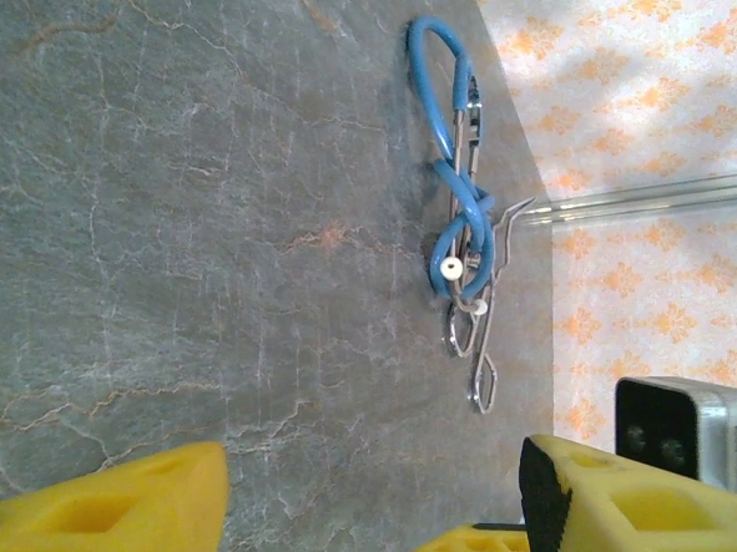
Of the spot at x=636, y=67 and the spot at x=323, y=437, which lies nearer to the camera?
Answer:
spot at x=323, y=437
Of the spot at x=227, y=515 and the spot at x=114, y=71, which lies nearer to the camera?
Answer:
spot at x=114, y=71
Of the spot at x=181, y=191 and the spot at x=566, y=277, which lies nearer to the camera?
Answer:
spot at x=181, y=191
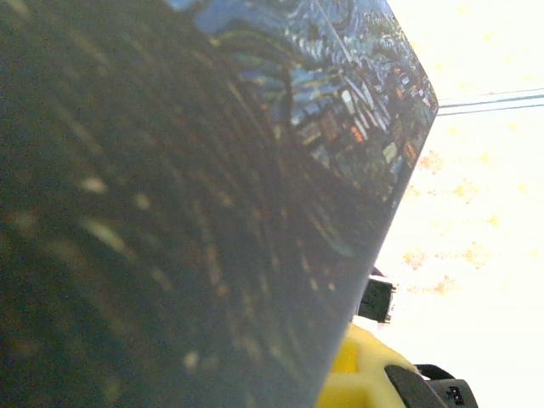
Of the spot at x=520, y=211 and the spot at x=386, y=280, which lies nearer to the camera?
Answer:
spot at x=386, y=280
